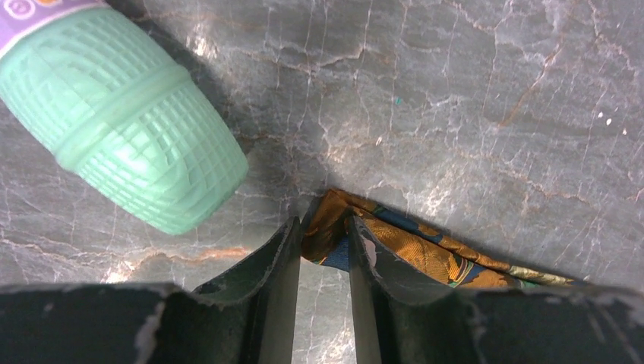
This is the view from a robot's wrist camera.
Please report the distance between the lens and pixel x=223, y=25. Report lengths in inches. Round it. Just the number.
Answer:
5
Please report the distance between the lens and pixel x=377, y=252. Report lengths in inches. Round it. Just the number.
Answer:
4
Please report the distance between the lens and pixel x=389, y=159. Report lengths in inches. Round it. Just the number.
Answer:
6
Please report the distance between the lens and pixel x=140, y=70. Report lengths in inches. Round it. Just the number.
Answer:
3
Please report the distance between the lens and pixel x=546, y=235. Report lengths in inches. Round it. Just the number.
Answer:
7
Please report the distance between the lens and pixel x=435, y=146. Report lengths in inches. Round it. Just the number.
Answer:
6
